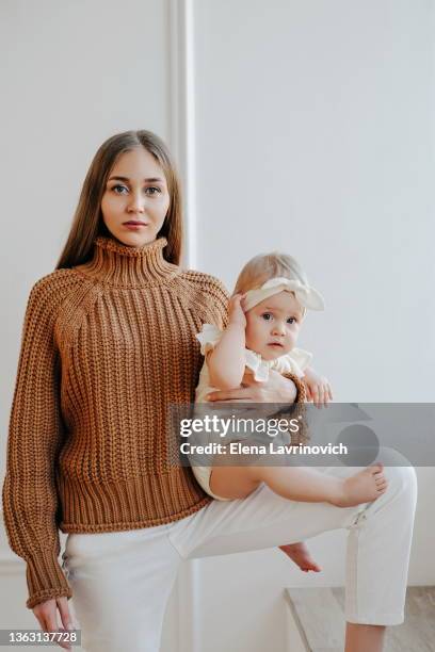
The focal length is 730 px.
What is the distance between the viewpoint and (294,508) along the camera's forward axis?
1.31m

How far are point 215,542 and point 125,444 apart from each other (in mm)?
256

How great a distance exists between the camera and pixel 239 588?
2.13m

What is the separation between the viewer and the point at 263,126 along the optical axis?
82.4 inches

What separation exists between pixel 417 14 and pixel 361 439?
1.34m

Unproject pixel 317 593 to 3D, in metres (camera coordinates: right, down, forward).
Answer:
(0.29, 0.78, 2.12)

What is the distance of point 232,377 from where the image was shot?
125 centimetres

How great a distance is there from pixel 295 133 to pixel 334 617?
4.43 feet

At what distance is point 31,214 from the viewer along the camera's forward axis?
2.04 meters

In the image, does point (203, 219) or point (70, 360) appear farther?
point (203, 219)

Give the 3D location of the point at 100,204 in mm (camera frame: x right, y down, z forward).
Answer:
(-226, -236, 1411)

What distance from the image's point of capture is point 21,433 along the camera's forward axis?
1361 millimetres

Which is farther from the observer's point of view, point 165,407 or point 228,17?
point 228,17

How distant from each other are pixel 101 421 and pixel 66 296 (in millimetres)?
251

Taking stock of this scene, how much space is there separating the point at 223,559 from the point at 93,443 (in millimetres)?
934

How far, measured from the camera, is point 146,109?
2053mm

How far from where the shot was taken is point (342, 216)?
2113 millimetres

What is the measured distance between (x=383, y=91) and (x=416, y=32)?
20 cm

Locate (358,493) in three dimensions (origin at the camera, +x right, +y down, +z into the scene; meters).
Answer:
(0.24, 0.28, 1.23)

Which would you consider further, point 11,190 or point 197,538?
point 11,190

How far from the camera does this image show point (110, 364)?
136 centimetres
